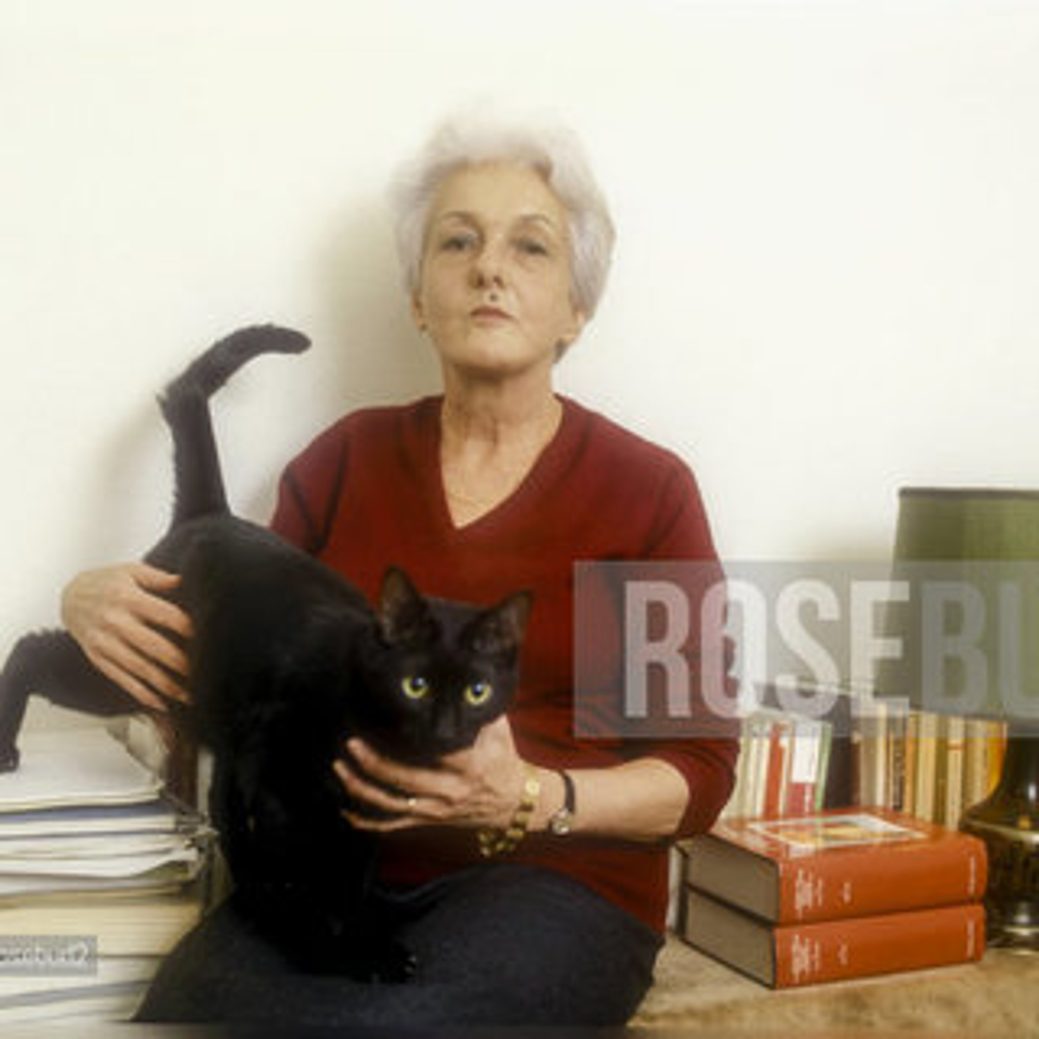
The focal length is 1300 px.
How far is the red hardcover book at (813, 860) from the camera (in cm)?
127.0
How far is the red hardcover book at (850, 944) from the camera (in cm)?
125.3
